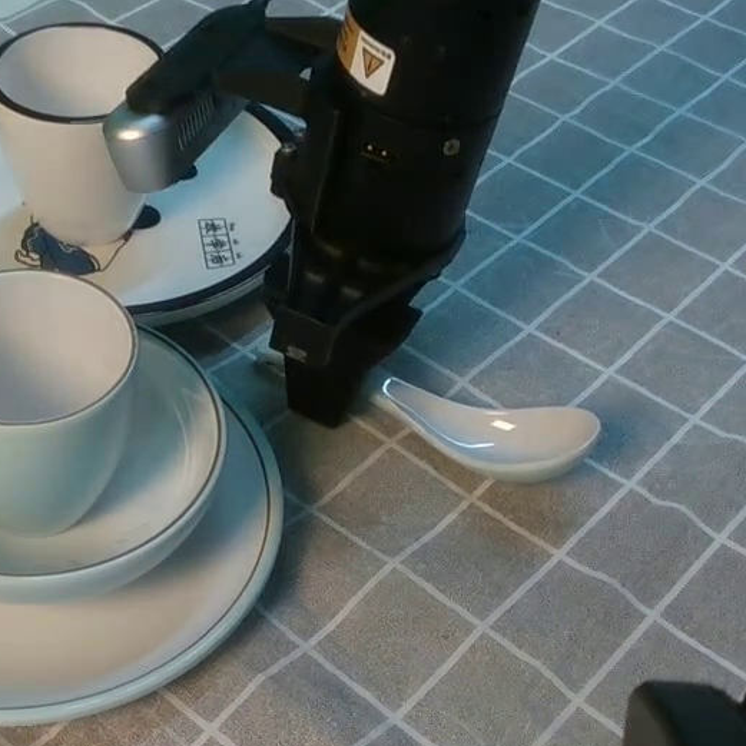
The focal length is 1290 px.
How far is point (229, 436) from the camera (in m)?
0.48
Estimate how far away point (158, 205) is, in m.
0.60
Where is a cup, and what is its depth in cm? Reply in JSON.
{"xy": [63, 70], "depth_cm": 55.0}
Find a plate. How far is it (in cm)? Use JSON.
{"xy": [191, 259], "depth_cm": 57.4}
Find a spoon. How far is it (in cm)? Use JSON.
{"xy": [521, 446], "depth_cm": 49.3}
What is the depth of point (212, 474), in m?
0.43
